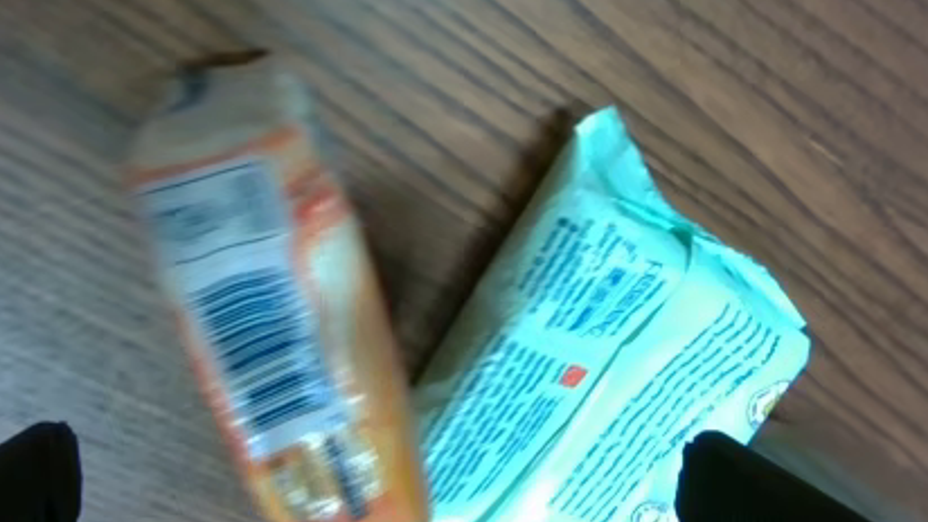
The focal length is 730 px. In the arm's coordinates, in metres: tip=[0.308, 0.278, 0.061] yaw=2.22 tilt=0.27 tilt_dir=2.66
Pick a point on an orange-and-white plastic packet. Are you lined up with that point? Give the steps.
Orange-and-white plastic packet: pixel (260, 253)
Going straight down, the gripper lands at: (367, 420)
Error right in the picture: about -0.014 m
Error up in the picture: about 0.027 m
Picture right, in the arm's axes = (cos(yaw), sin(yaw)) = (cos(2.22), sin(2.22)) = (-0.605, 0.797)
Picture up, in the arm's axes = (-sin(yaw), cos(yaw)) = (-0.797, -0.605)
Move = error right * picture right + error up * picture up = -0.014 * (-0.605, 0.797) + 0.027 * (-0.797, -0.605) = (-0.013, -0.027) m
Goal = tip + move = (0.308, 0.278) + (-0.013, -0.027) = (0.295, 0.251) m
Distance to move = sqrt((-0.013)^2 + (-0.027)^2) = 0.030 m
Lined up (within 0.02 m)? 0.030 >= 0.02, so no
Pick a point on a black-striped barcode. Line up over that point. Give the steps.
Black-striped barcode: pixel (253, 316)
Going straight down, the gripper lands at: (367, 420)
Error right in the picture: about -0.015 m
Error up in the picture: about 0.018 m
Picture right, in the arm's axes = (cos(yaw), sin(yaw)) = (cos(2.22), sin(2.22)) = (-0.605, 0.797)
Picture up, in the arm's axes = (-sin(yaw), cos(yaw)) = (-0.797, -0.605)
Move = error right * picture right + error up * picture up = -0.015 * (-0.605, 0.797) + 0.018 * (-0.797, -0.605) = (-0.005, -0.023) m
Goal = tip + move = (0.308, 0.278) + (-0.005, -0.023) = (0.303, 0.255) m
Distance to move = sqrt((-0.005)^2 + (-0.023)^2) = 0.024 m
Lined up already (within 0.02 m)? 0.024 >= 0.02, so no
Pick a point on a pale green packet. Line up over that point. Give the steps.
Pale green packet: pixel (625, 347)
Going straight down, the gripper lands at: (367, 420)
Error right in the picture: about 0.060 m
Error up in the picture: about -0.012 m (measured in the arm's xy plane; from this camera angle, the point appears above the landing spot)
Picture right, in the arm's axes = (cos(yaw), sin(yaw)) = (cos(2.22), sin(2.22)) = (-0.605, 0.797)
Picture up, in the arm's axes = (-sin(yaw), cos(yaw)) = (-0.797, -0.605)
Move = error right * picture right + error up * picture up = 0.060 * (-0.605, 0.797) + (-0.012) * (-0.797, -0.605) = (-0.027, 0.055) m
Goal = tip + move = (0.308, 0.278) + (-0.027, 0.055) = (0.281, 0.333) m
Distance to move = sqrt((-0.027)^2 + 0.055^2) = 0.061 m
Lined up already (within 0.02 m)? 0.061 >= 0.02, so no
